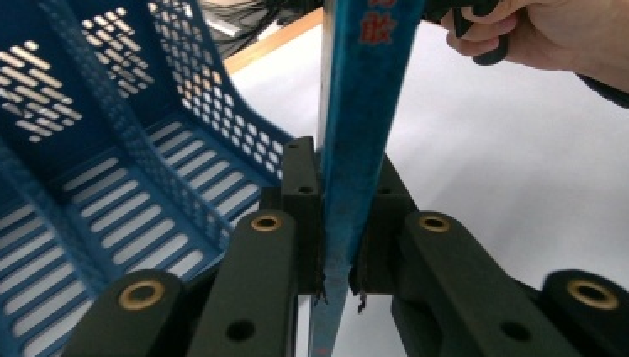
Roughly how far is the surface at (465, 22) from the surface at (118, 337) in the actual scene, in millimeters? roughly 242 millimeters
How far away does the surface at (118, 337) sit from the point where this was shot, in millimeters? roughly 51 millimeters
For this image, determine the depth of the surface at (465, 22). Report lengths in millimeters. roughly 224 millimeters
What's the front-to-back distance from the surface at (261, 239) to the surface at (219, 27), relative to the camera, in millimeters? roughly 1861 millimeters
